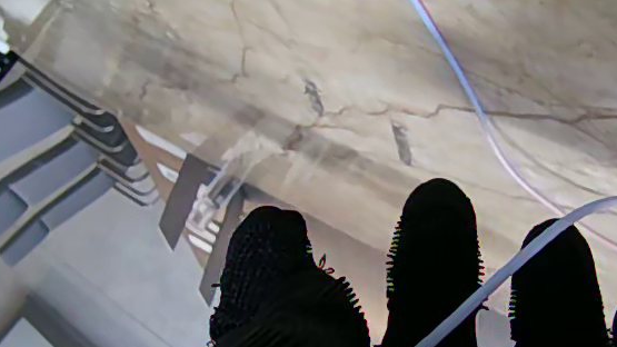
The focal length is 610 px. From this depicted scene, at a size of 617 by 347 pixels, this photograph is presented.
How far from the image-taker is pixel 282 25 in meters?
0.266

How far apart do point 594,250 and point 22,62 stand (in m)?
0.990

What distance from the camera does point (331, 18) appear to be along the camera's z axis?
232 mm

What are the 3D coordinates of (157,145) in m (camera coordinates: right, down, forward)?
(-0.223, -0.041, 0.978)

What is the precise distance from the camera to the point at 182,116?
616 mm

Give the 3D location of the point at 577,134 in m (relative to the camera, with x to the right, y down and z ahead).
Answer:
(0.089, -0.013, 0.191)

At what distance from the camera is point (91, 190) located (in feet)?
3.252

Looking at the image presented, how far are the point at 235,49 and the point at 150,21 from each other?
0.077 m

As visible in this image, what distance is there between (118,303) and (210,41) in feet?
1.883

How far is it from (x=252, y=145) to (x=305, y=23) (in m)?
0.302

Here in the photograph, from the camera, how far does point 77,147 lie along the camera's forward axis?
1064 mm

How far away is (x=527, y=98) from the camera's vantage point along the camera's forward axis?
0.193 metres

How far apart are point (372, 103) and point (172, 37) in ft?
0.529

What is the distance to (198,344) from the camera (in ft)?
2.431

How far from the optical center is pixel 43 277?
0.929 m

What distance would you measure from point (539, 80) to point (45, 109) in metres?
1.012

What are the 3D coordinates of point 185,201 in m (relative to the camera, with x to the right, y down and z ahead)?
(-0.165, 0.041, 0.881)

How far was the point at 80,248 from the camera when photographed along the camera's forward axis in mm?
929
